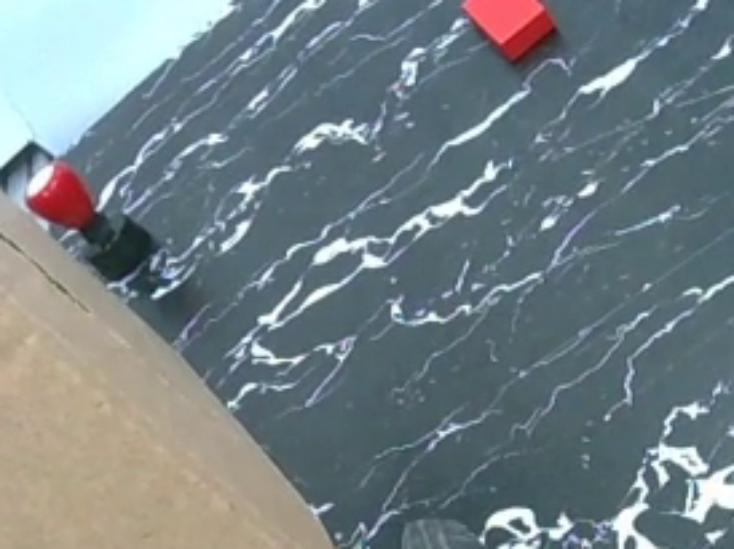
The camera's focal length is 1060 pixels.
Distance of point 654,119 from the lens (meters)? 0.479 meters
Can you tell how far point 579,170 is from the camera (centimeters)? 48.6 centimeters
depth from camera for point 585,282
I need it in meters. 0.442 meters
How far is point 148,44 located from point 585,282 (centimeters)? 53.4 centimeters
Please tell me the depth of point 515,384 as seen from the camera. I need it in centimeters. 42.9 centimeters
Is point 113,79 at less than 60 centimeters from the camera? no
